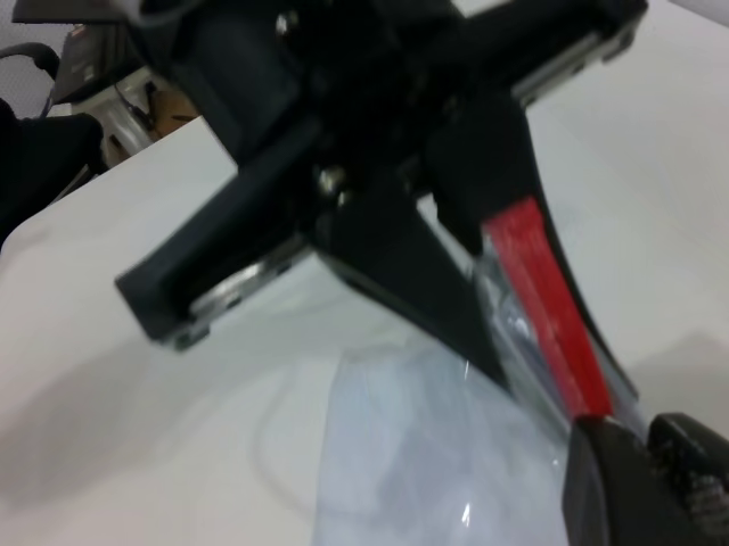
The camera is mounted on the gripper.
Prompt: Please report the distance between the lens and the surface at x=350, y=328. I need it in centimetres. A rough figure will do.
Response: 38 cm

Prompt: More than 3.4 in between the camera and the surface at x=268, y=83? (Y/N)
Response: Y

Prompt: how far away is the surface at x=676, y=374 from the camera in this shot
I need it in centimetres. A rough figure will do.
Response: 29 cm

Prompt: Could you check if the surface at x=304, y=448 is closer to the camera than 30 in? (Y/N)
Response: Y

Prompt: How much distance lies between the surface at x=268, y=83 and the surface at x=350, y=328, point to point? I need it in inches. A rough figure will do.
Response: 9 in

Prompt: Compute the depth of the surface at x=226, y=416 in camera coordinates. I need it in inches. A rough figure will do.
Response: 15 in

